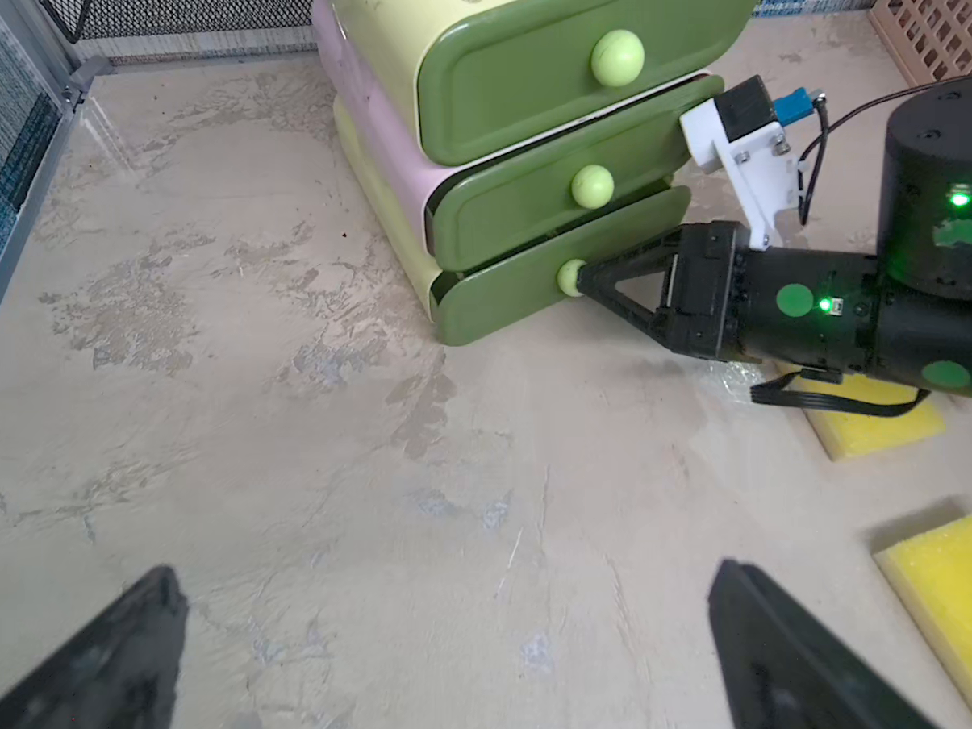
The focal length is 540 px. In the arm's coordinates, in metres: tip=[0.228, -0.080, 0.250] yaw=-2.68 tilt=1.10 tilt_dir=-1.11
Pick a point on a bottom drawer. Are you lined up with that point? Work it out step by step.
Bottom drawer: pixel (505, 306)
Spot straight below the gripper: (457, 671)
Error right in the image ≈ 0.034 m
Error up in the image ≈ 0.196 m
Image right, in the arm's axes = (cos(yaw), sin(yaw)) = (cos(-2.68), sin(-2.68)) = (-0.895, -0.445)
Image up, in the arm's axes = (-sin(yaw), cos(yaw)) = (0.445, -0.895)
Move = error right · image right + error up · image up = 0.034 · (-0.895, -0.445) + 0.196 · (0.445, -0.895) = (0.057, -0.191) m
New position = tip + move = (0.228, -0.080) + (0.057, -0.191) = (0.285, -0.271) m
Length of the move = √(0.057² + (-0.191)²) = 0.199 m
Lined up (within 0.02 m)? 0.199 ≥ 0.02, so no
